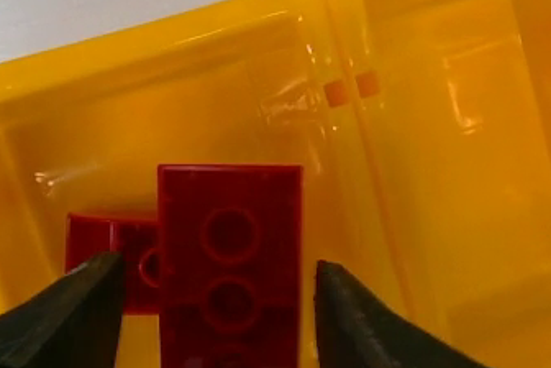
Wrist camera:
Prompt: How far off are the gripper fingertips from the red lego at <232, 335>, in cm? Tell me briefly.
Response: The distance separating the red lego at <232, 335> from the fingertips is 1.9 cm.

